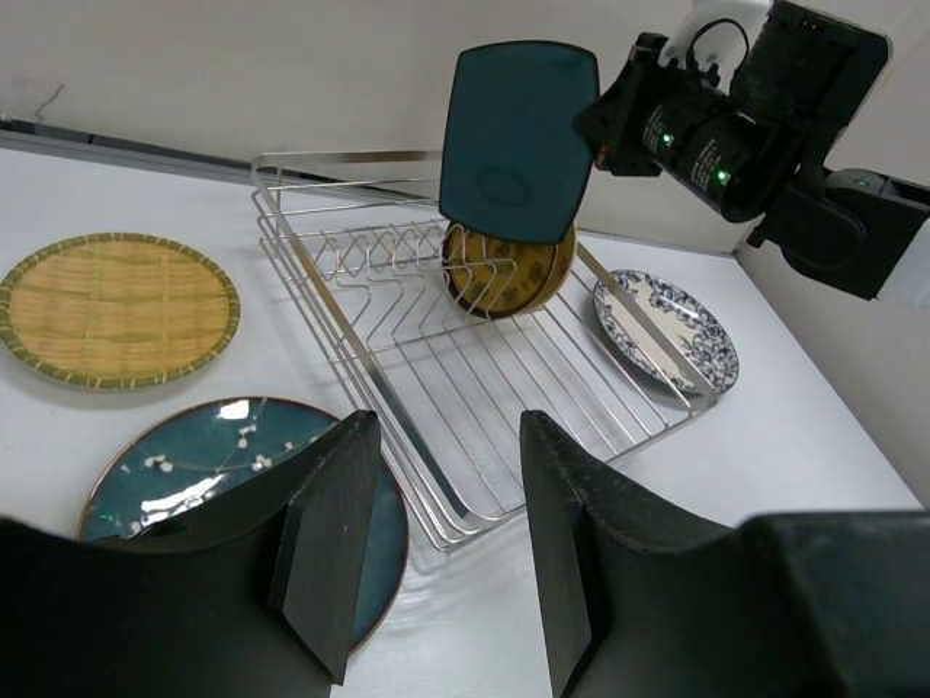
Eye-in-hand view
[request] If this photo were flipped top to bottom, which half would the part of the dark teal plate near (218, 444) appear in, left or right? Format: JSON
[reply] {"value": "left"}
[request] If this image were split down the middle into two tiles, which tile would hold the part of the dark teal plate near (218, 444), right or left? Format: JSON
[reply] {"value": "left"}
